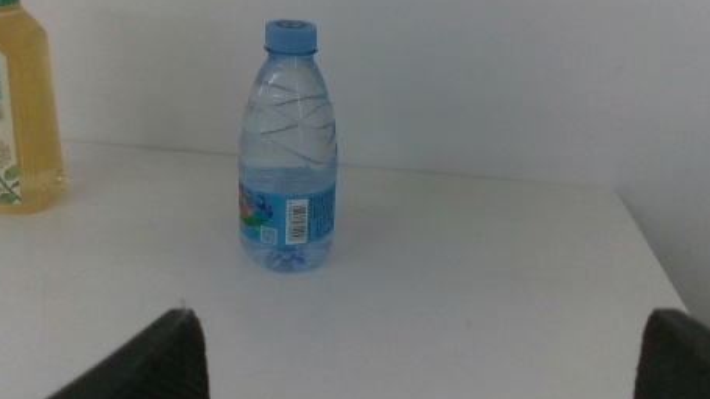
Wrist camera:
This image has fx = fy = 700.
How far into the scene is point [328, 72], counting from the camera? Use mm. Just the number. Answer: 624
What's the range from the camera to point [656, 153]? Use mm. Just the number. Answer: 636
Is point [186, 175] more in the foreground than point [478, 321]? Answer: No.
Estimate the camera's range to point [209, 345]. Use mm. Just the number. Answer: 412
